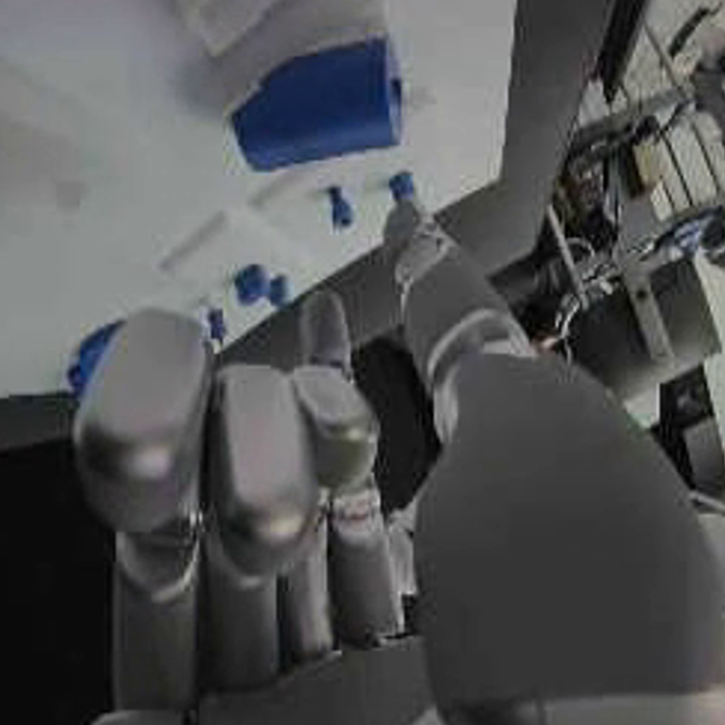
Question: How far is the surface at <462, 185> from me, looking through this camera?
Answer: 33.0 centimetres.

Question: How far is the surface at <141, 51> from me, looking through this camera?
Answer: 11.5 centimetres.

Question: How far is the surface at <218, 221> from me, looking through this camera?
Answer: 22.6 centimetres.

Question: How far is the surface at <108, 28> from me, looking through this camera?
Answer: 10.1 centimetres.

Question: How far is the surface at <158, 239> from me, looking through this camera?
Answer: 21.0 centimetres.

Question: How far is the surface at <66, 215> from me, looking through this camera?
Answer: 15.5 centimetres.

